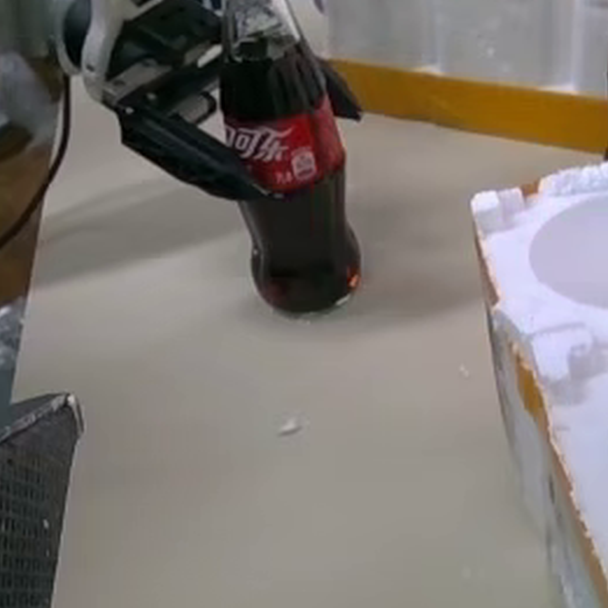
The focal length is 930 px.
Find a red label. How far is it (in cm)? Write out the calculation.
Location: (297, 150)
Edge pixels: (241, 157), (337, 139)
Size in the image = sqrt((337 - 241)^2 + (157 - 139)^2) = 98 px
True size ≈ 4.5 cm
Depth = focal length * true size / size in the image = 930 * 4.5 / 98 = 42.7 cm
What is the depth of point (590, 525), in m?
0.230
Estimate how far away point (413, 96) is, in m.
0.582
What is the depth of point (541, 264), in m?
0.313
